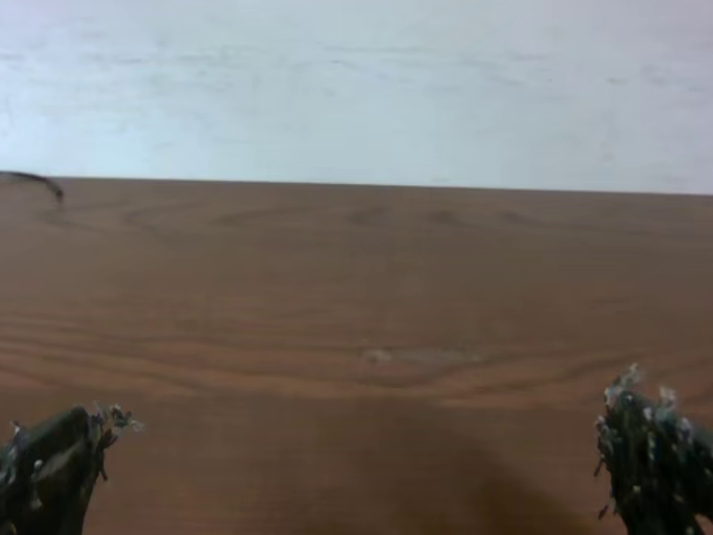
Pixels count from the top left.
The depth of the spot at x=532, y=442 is 298 mm.
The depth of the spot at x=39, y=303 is 392 mm.
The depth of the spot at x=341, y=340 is 370 mm.
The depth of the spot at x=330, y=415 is 310 mm.
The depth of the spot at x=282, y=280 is 433 mm.
